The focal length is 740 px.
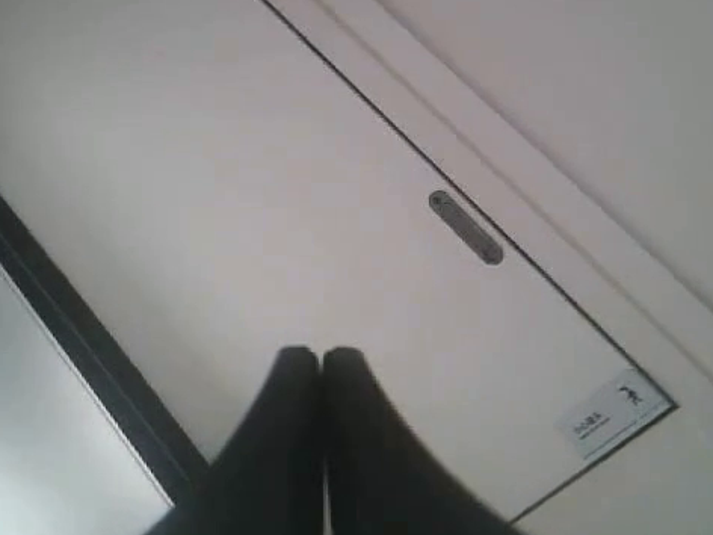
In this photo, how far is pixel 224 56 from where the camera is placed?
41.78 inches

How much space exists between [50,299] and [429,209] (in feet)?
2.285

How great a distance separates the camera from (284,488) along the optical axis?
3.10 inches

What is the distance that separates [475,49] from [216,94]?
0.382 metres

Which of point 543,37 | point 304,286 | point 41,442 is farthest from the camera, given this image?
point 41,442

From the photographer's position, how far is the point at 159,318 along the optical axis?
4.123ft

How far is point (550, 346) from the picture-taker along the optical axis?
1.033 metres

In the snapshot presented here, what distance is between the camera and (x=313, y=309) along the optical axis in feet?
3.709

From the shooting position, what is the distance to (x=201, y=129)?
110.9 centimetres

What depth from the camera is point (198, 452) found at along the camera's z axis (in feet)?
4.273

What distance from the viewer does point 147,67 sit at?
111.5 centimetres

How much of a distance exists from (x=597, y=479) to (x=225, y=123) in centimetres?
73.9

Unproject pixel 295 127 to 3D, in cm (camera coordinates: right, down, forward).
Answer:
(-8.7, -20.0, 105.1)

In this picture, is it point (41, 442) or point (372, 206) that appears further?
point (41, 442)

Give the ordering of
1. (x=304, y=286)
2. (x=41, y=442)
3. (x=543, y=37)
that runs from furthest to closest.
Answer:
1. (x=41, y=442)
2. (x=304, y=286)
3. (x=543, y=37)

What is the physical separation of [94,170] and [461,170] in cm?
61.7

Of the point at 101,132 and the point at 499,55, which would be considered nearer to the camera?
the point at 499,55

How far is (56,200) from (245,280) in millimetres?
394

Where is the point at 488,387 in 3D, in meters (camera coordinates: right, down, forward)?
(0.183, 0.166, 1.078)

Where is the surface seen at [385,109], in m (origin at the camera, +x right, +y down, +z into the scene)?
(0.041, -0.218, 1.017)

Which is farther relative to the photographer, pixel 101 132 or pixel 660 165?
pixel 101 132

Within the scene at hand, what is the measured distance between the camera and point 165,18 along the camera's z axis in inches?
42.42

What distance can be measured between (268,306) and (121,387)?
0.323 metres
